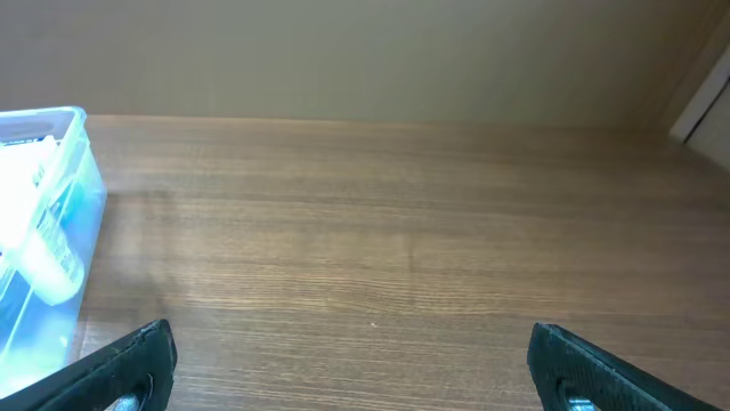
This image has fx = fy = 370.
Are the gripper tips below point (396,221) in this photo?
Yes.
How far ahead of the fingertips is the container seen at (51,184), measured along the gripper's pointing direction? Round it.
17 cm.
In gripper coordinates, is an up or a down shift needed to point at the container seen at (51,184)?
Down.
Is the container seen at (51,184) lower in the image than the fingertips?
No.
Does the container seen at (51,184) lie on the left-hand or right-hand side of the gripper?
Left.
